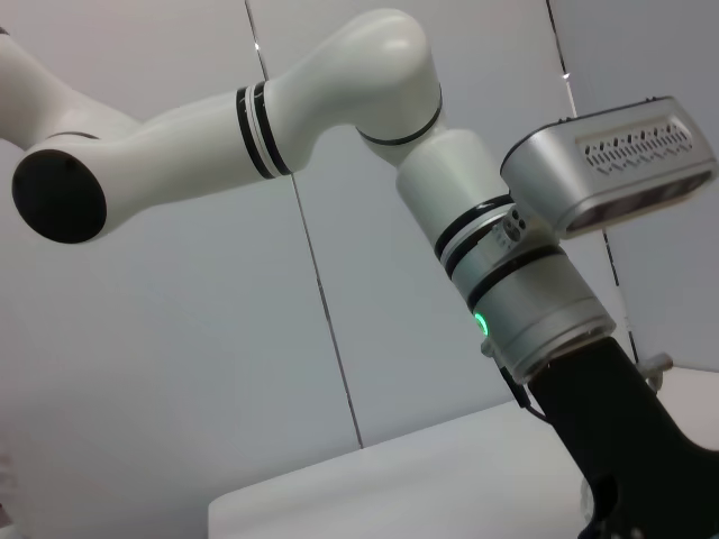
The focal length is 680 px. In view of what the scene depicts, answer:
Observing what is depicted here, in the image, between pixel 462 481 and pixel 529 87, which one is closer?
pixel 462 481

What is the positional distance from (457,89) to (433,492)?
524 mm

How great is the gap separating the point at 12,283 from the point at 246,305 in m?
0.265

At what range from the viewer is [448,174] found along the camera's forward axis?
1.402 ft

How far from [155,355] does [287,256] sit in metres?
0.198

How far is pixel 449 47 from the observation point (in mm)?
906

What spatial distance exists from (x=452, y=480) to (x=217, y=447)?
31.2cm

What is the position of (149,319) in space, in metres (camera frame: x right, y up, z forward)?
(-0.261, -0.058, 0.821)

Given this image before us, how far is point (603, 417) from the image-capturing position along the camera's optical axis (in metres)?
0.357

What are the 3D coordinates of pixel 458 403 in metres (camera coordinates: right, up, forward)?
(0.122, -0.176, 0.904)

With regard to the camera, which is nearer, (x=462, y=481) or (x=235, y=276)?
(x=462, y=481)

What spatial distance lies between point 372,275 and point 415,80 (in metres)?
0.488

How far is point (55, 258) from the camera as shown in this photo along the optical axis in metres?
0.799

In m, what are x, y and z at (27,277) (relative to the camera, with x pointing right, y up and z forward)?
(-0.392, -0.008, 0.792)

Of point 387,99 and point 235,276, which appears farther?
point 235,276

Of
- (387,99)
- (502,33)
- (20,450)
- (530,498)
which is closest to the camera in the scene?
(387,99)

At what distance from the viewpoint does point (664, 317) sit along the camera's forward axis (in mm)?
871

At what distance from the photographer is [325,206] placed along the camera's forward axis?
87.0 cm

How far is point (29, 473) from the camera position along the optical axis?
789mm

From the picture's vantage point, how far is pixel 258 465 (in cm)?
84.5

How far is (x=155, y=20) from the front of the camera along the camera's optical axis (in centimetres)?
82.2

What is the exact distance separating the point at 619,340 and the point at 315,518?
1.684 feet

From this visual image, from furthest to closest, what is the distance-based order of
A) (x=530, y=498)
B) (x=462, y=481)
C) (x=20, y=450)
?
(x=20, y=450) > (x=462, y=481) > (x=530, y=498)
